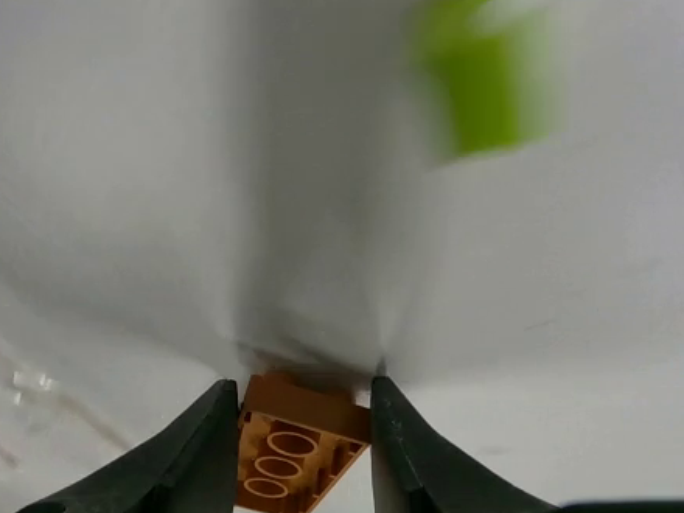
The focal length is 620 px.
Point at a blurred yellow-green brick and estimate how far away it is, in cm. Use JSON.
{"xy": [479, 72], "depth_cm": 8.4}
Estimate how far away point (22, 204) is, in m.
0.120
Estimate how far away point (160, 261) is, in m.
0.128
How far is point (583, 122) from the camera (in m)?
0.088
